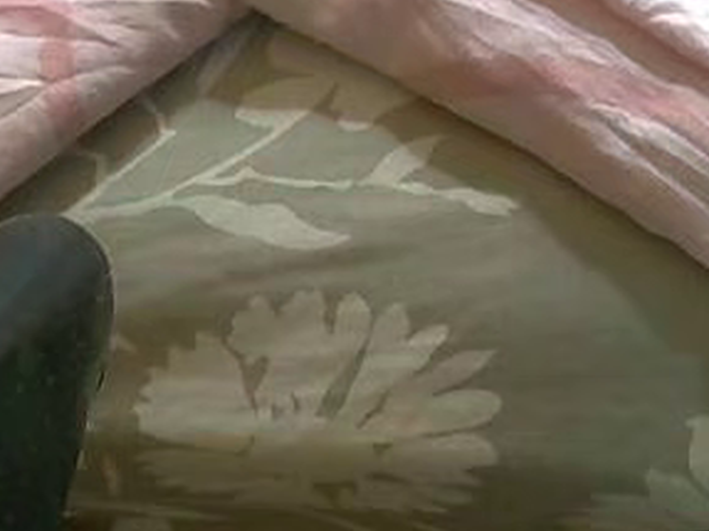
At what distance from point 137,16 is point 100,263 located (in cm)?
19.1

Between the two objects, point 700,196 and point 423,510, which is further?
point 423,510

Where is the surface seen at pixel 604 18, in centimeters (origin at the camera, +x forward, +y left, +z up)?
(25.3, -6.4, 6.4)

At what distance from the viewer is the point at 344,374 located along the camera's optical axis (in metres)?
0.280

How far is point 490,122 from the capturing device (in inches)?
10.40

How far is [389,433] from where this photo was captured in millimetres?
283

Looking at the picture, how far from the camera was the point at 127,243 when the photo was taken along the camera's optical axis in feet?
0.917

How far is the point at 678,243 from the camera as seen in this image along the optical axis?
256 millimetres

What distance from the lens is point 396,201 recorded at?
10.74 inches

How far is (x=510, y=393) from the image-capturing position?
0.902 feet

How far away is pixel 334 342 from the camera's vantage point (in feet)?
0.915

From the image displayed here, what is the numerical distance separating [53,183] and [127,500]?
12.3cm

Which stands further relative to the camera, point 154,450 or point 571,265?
point 154,450

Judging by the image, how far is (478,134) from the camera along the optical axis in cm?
27.0

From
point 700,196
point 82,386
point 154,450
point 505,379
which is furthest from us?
point 154,450

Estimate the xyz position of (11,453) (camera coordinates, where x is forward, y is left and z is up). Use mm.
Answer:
(72, 25, -14)

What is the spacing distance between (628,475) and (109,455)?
0.157 metres

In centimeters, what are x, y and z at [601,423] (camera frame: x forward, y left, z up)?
(27.4, -6.8, -4.4)

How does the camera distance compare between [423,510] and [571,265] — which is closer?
[571,265]

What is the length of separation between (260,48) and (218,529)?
8.35 inches

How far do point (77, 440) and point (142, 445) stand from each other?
219 mm

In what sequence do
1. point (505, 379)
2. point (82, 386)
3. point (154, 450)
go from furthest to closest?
point (154, 450), point (505, 379), point (82, 386)

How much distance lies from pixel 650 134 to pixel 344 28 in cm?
8.6
